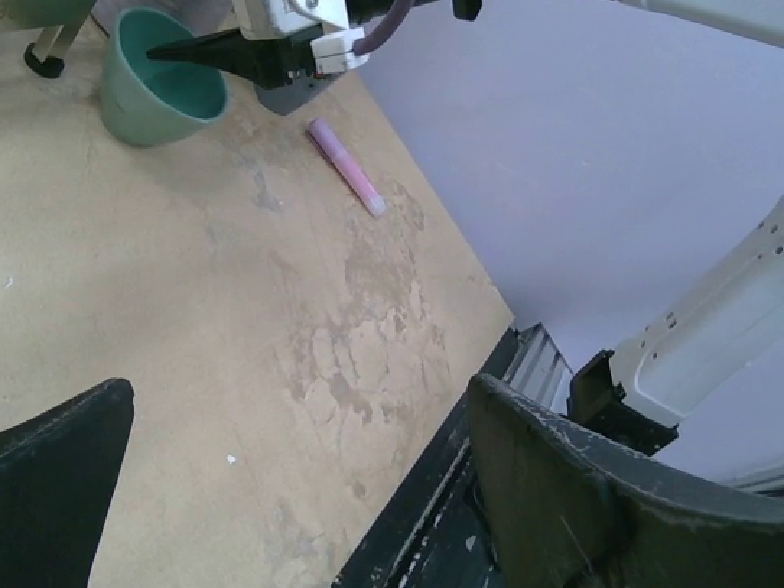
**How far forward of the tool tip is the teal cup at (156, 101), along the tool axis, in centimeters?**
23.3

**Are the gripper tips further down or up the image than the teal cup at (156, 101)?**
down

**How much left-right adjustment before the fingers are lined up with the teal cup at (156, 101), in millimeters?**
95 left

